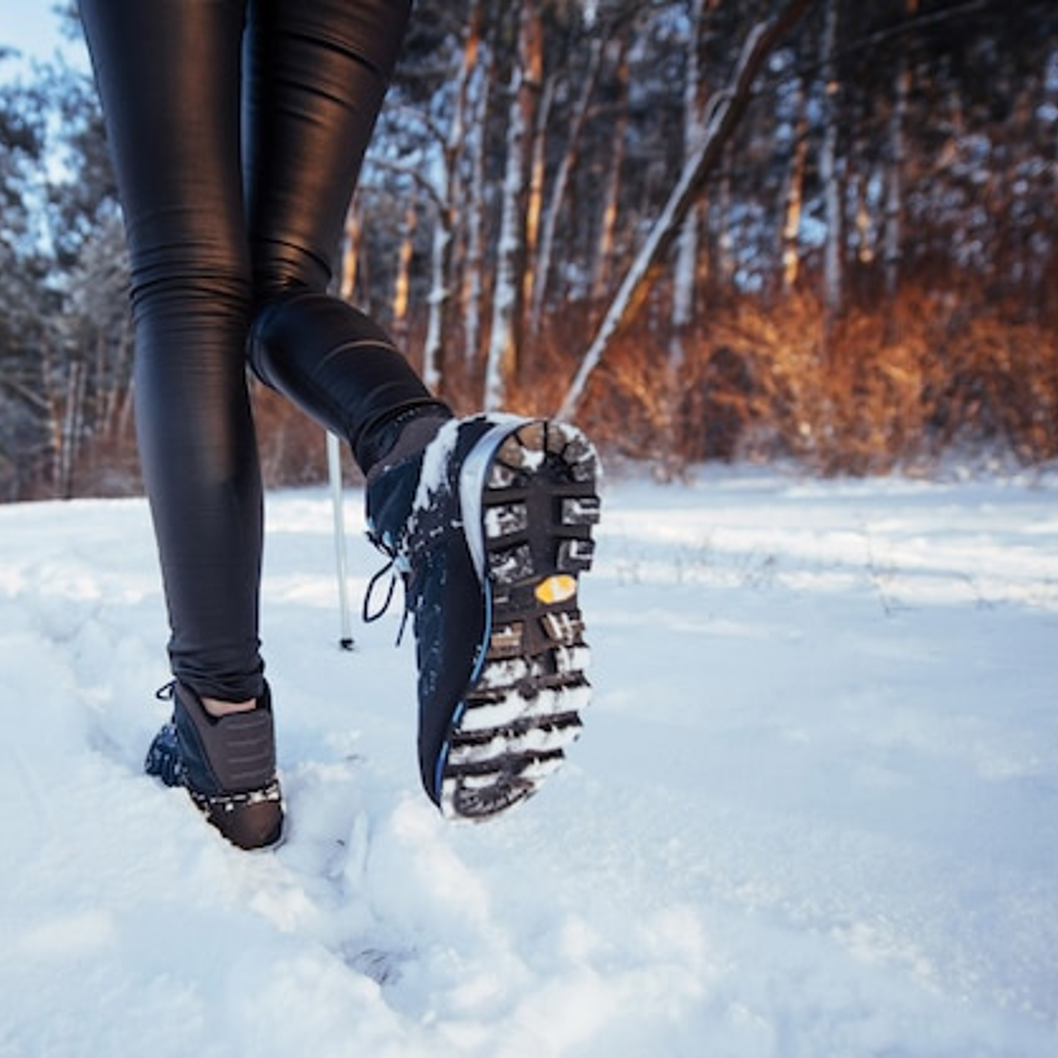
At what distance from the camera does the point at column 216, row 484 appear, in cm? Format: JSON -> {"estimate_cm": 68.5}
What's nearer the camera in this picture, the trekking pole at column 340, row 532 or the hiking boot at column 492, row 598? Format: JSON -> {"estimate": "hiking boot"}
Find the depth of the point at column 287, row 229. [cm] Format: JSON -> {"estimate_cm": 75.6}
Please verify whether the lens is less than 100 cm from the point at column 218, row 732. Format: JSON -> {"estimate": true}
